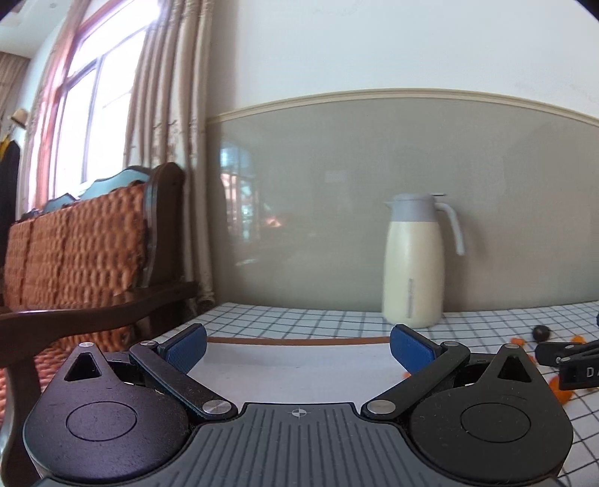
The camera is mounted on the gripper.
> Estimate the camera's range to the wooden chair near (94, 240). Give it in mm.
I'd say 698mm.
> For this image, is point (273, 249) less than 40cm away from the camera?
No.
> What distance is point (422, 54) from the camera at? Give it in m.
I'd say 0.588m.
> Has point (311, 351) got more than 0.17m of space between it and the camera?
Yes.
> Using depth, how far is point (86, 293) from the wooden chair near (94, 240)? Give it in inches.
My estimate is 6.6in.
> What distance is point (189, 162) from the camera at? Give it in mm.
Roughly 746mm from the viewpoint.
